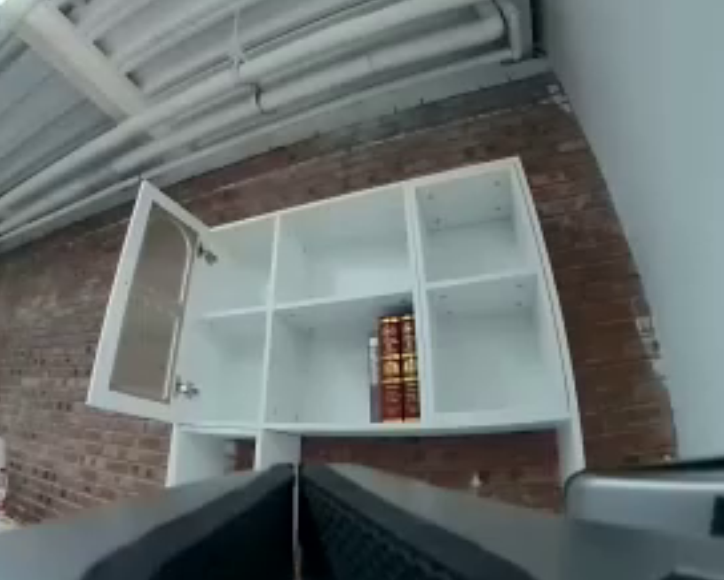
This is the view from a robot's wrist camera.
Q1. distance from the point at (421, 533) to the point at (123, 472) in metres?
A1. approx. 1.75 meters

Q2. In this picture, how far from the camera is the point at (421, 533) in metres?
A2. approx. 0.08 meters

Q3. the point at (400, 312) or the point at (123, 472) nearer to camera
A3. the point at (400, 312)

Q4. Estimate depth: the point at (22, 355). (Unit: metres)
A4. approx. 1.90 meters

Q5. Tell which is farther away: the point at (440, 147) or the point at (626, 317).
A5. the point at (440, 147)

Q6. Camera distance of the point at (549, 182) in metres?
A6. approx. 1.31 meters

